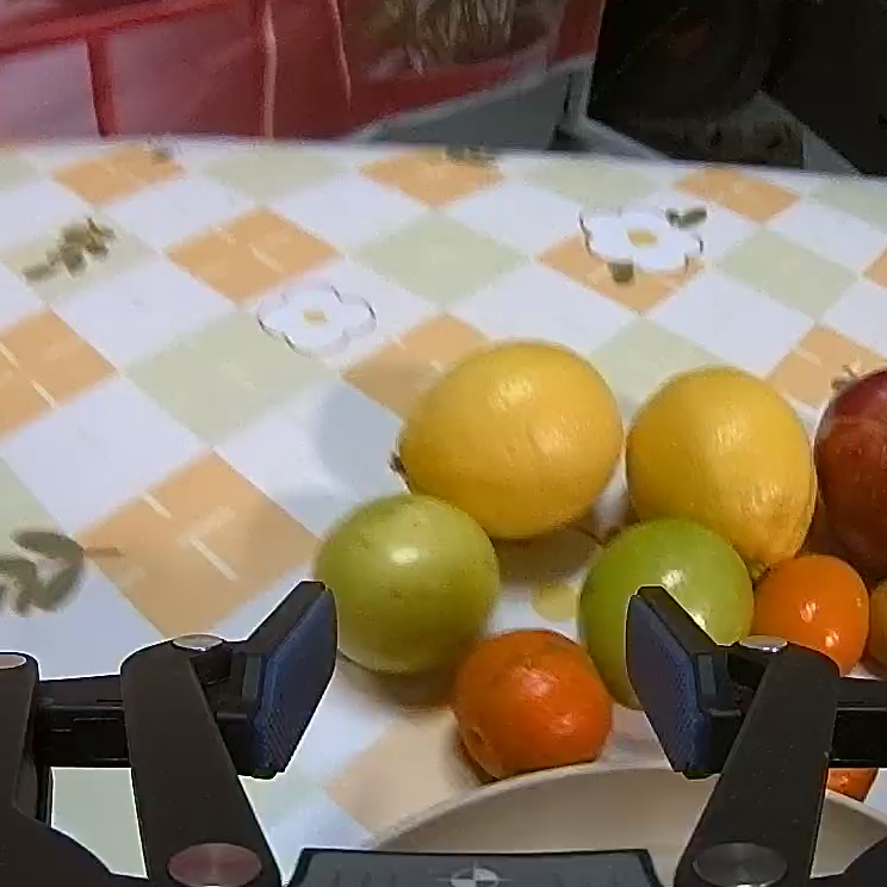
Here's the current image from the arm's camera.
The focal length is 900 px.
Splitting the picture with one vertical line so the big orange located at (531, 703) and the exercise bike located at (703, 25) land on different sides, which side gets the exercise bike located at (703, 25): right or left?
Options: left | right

right

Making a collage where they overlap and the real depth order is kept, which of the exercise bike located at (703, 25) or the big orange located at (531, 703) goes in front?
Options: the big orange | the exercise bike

the big orange

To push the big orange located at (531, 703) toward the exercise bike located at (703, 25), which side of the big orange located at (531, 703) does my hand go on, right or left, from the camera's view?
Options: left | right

left

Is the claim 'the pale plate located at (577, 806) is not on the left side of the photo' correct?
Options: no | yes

yes

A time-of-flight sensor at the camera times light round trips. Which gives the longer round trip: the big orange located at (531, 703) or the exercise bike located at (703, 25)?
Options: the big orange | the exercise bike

the exercise bike

